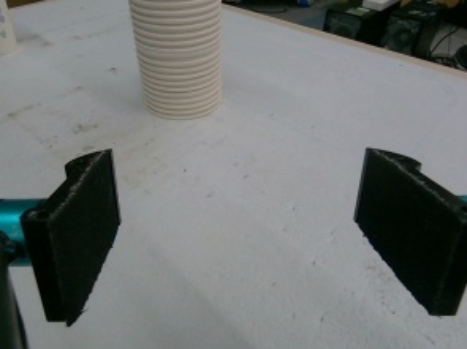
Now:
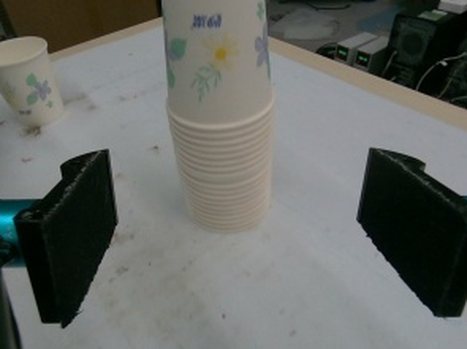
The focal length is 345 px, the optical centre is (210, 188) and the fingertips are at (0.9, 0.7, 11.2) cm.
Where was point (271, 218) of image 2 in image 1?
[224, 109]
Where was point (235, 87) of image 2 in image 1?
out of view
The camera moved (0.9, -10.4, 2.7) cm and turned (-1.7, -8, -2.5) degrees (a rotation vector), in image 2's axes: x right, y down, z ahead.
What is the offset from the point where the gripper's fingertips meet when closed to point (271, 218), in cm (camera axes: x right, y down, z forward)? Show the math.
Match in image 1: (224, 109)
Lens distortion: small
Corrected for the turn = (224, 109) rotated by (1.7, 8, 2.5) degrees = (277, 99)
Shift in y = 99 - 218 = -119 px
Pixels from centre = 99 - 188 = -89 px
Depth = (focal length * move down - pixels from centre * move ahead) / shift = (345 * (-10.4) - (-89) * 2.7) / (-119) = (-3588 - (-240.3)) / (-119) = -3347.7 / (-119) = 28.1 cm
Right of the camera = (x - centre x) * depth / focal length = (271 - 210) * 28.1 / 345 = 5.0 cm
Down from the camera = (y - centre y) * depth / focal length = (218 - 188) * 28.1 / 345 = 2.4 cm
From the fingertips = (right, down, depth) - fingertips = (5.0, 2.4, 28.1) - (0.9, 0.7, 11.2) = (4.1, 1.7, 16.9) cm
Between the fingers? no
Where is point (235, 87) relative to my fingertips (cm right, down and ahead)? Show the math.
Match in image 1: out of view, so can't triangulate
Depth by eye: about 19.2 cm
Right of the camera = (x - centre x) * depth / focal length = (235 - 210) * 19.2 / 345 = 1.4 cm
Down from the camera = (y - centre y) * depth / focal length = (87 - 188) * 19.2 / 345 = -5.6 cm
From the fingertips = (right, down, depth) - fingertips = (1.4, -5.6, 19.2) - (0.9, 0.7, 11.2) = (0.5, -6.3, 8.0) cm
Between the fingers? no
